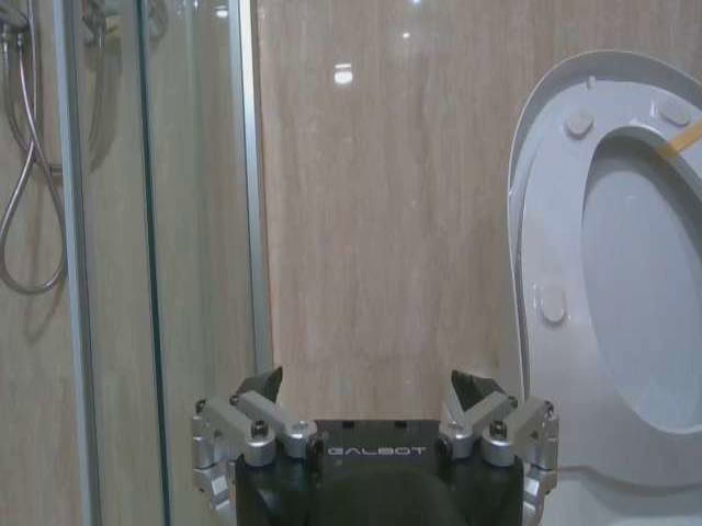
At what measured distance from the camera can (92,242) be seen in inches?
13.31

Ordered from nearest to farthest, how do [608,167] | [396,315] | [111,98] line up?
[111,98] → [608,167] → [396,315]

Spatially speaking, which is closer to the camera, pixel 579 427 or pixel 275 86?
pixel 579 427

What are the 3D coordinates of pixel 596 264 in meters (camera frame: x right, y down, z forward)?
(0.354, -0.002, 0.515)

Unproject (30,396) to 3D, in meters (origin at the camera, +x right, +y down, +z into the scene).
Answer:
(-0.728, 0.221, 0.815)

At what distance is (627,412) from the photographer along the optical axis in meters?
0.405

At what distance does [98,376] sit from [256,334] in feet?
1.383

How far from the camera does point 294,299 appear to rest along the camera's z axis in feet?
2.566

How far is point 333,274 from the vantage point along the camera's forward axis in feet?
2.569

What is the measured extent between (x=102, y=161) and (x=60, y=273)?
627 millimetres

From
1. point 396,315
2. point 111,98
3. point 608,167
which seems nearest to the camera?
point 111,98

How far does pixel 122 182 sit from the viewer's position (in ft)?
1.207

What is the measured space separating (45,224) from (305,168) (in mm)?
609

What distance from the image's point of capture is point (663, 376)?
48.8 centimetres

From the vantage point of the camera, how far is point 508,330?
17.46 inches

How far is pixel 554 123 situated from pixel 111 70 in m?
0.570

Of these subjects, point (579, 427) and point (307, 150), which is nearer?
point (579, 427)

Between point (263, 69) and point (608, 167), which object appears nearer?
point (608, 167)

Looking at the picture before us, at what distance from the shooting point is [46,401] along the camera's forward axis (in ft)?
2.665

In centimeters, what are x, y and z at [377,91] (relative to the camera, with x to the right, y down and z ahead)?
(5.7, -29.4, 80.2)

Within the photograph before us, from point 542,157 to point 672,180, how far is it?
0.627 feet

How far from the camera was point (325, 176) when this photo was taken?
0.795 meters

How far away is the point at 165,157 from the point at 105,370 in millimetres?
197
